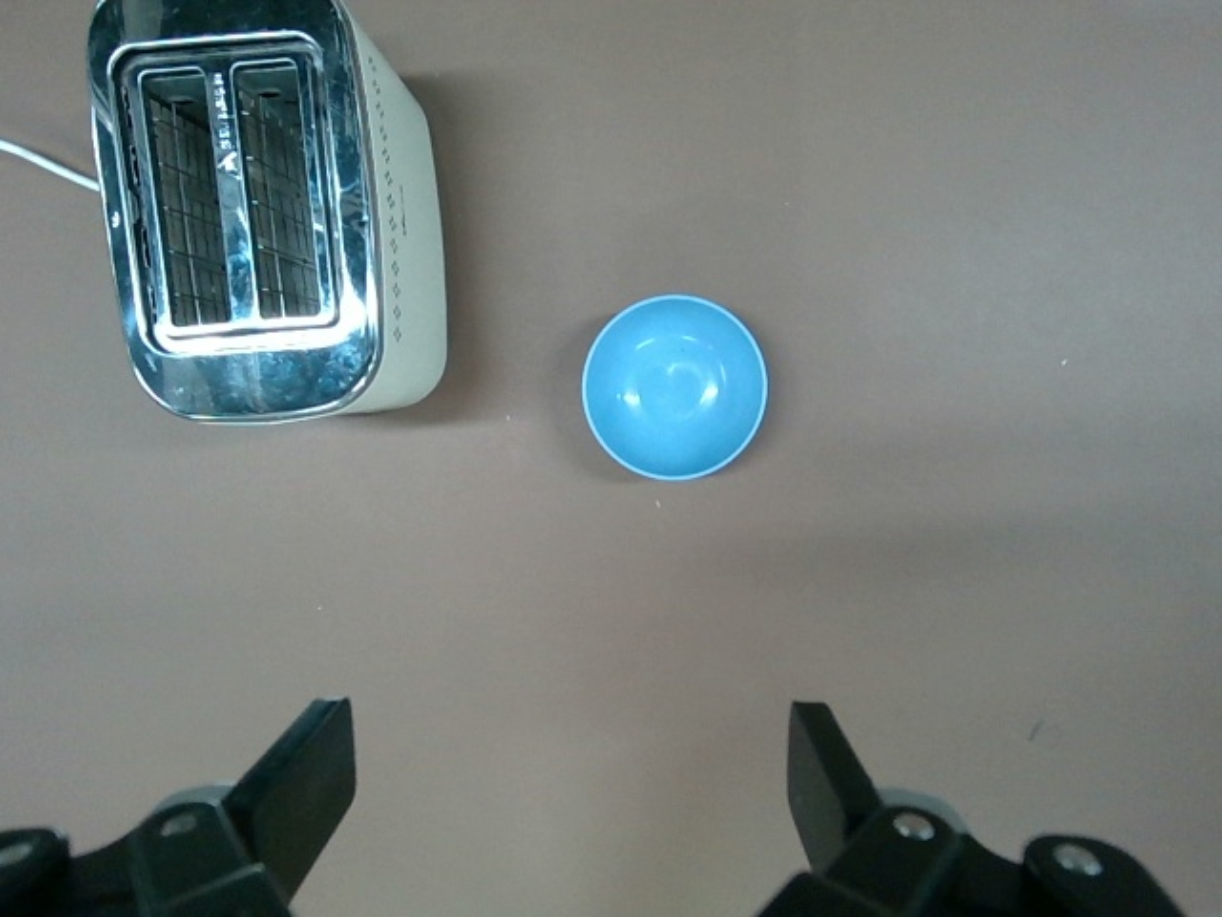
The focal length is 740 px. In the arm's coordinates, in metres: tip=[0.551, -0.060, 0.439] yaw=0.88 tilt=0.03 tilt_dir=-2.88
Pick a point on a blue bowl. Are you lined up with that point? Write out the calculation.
Blue bowl: at (676, 377)
Going straight down, the gripper lands at: (619, 504)
Error right in the picture ≈ 0.048 m
Error up in the picture ≈ 0.101 m
Picture right, in the arm's axes = (cos(yaw), sin(yaw)) = (cos(0.88), sin(0.88)) = (0.637, 0.771)
Picture up, in the arm's axes = (-sin(yaw), cos(yaw)) = (-0.771, 0.637)
Move = error right × picture right + error up × picture up = 0.048 × (0.637, 0.771) + 0.101 × (-0.771, 0.637) = (-0.047, 0.101) m
New position = tip + move = (0.551, -0.060) + (-0.047, 0.101) = (0.504, 0.041) m
Length of the move = √((-0.047)² + 0.101²) = 0.111 m
Lined up (within 0.02 m)? 0.111 ≥ 0.02, so no
